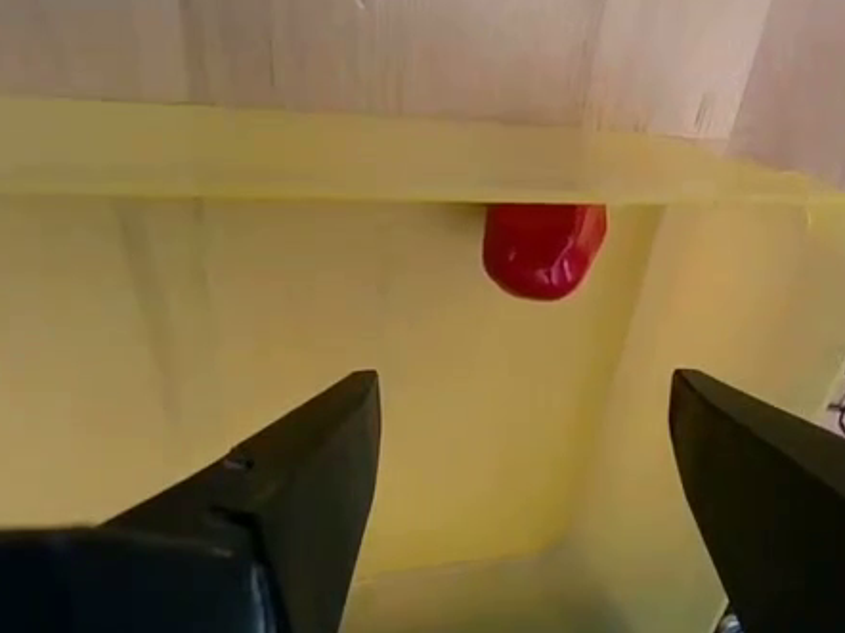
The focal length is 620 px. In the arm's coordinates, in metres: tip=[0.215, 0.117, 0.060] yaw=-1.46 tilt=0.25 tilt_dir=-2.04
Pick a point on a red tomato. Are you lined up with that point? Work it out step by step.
Red tomato: at (541, 243)
Going straight down, the gripper lands at: (450, 235)
Gap right in the image ≈ 0.015 m
Gap up in the image ≈ 0.010 m
Image right, in the arm's axes = (cos(yaw), sin(yaw)) = (cos(-1.46), sin(-1.46)) = (0.111, -0.994)
Image up, in the arm's axes = (-sin(yaw), cos(yaw)) = (0.994, 0.111)
Move = gap right × image right + gap up × image up = 0.015 × (0.111, -0.994) + 0.010 × (0.994, 0.111) = (0.012, -0.014) m
Goal = tip + move = (0.215, 0.117) + (0.012, -0.014) = (0.227, 0.103) m
Distance to move = √(0.012² + (-0.014)²) = 0.018 m
Lined up (within 0.02 m)? 0.018 < 0.02, so yes
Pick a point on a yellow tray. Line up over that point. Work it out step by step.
Yellow tray: at (106, 324)
Going straight down, the gripper lands at: (450, 235)
Gap right in the image ≈ -0.092 m
Gap up in the image ≈ -0.015 m
Image right, in the arm's axes = (cos(yaw), sin(yaw)) = (cos(-1.46), sin(-1.46)) = (0.111, -0.994)
Image up, in the arm's axes = (-sin(yaw), cos(yaw)) = (0.994, 0.111)
Move = gap right × image right + gap up × image up = -0.092 × (0.111, -0.994) + (-0.015) × (0.994, 0.111) = (-0.025, 0.090) m
Goal = tip + move = (0.215, 0.117) + (-0.025, 0.090) = (0.190, 0.207) m
Distance to move = √((-0.025)² + 0.090²) = 0.093 m
Lined up before the move (within 0.02 m)? 0.093 ≥ 0.02, so no
